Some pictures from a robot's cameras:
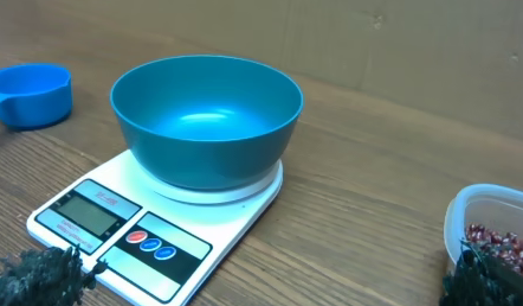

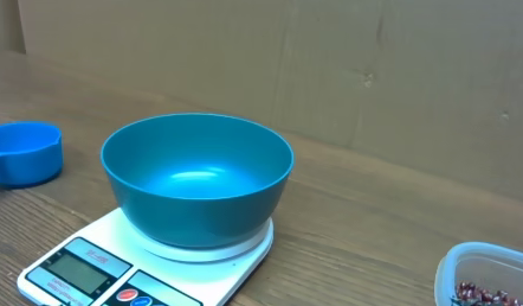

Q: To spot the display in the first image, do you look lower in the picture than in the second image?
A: No.
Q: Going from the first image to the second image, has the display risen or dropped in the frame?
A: Dropped.
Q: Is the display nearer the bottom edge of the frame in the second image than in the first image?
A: Yes.
